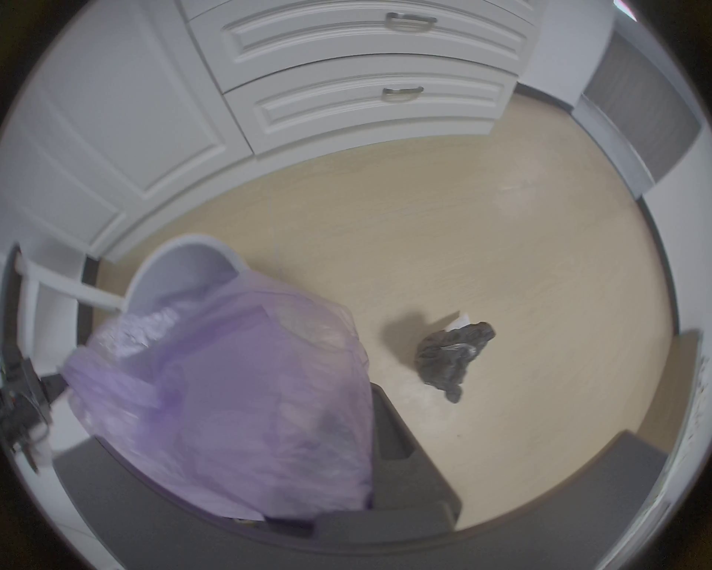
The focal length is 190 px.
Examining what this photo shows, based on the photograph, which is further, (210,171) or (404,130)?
(404,130)

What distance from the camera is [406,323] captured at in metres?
0.359

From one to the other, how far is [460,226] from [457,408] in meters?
0.395

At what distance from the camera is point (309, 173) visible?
47.6 cm

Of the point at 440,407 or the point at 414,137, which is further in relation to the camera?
the point at 414,137

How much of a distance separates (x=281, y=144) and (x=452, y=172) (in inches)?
18.44

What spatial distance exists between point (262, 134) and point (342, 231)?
12.50 inches

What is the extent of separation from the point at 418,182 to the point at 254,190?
45.2cm

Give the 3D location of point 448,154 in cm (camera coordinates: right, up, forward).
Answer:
(28.1, 39.8, 48.2)

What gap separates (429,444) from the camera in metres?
0.292

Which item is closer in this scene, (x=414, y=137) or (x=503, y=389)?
(x=503, y=389)

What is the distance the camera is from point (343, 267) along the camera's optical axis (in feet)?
1.299

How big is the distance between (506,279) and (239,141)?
27.94 inches

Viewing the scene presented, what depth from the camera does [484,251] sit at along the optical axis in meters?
0.393

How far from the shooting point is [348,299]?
37.7 cm

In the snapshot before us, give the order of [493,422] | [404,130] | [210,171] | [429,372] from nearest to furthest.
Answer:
[429,372]
[493,422]
[210,171]
[404,130]

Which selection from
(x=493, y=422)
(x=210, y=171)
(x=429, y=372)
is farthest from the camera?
(x=210, y=171)

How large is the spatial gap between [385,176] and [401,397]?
0.512 m

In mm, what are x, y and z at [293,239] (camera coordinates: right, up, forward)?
(-143, 104, 420)

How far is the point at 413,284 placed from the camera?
1.245ft

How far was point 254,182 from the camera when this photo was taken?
0.481 meters

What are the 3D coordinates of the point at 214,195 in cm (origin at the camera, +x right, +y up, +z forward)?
(-43.3, 27.5, 47.1)

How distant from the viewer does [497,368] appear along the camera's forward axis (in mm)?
324
